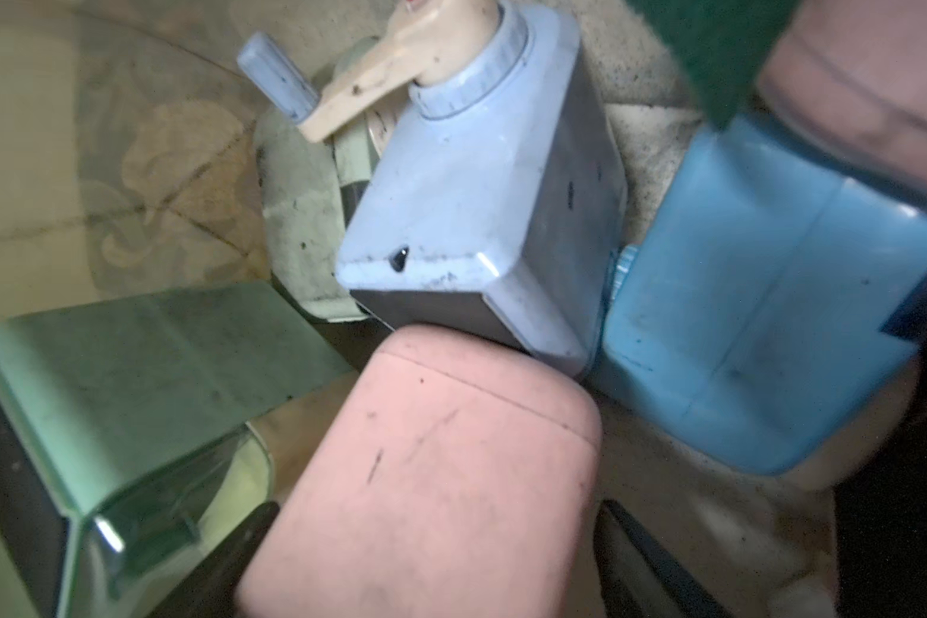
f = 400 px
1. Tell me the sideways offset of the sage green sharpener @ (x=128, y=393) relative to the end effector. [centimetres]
Best guess: 6.8 centimetres left.
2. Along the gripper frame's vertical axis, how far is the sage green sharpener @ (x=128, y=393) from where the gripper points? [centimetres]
Move 3.4 centimetres up.
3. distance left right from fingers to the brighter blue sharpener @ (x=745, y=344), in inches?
Just about 2.8 inches right.
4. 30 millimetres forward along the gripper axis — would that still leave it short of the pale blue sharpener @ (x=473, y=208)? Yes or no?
no
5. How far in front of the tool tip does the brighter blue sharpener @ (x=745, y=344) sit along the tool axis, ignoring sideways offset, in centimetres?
1.9 centimetres or so.
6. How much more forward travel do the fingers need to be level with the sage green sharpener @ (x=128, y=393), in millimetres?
Approx. 6 millimetres.
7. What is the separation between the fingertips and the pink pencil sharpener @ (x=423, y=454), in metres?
0.035 metres, roughly.
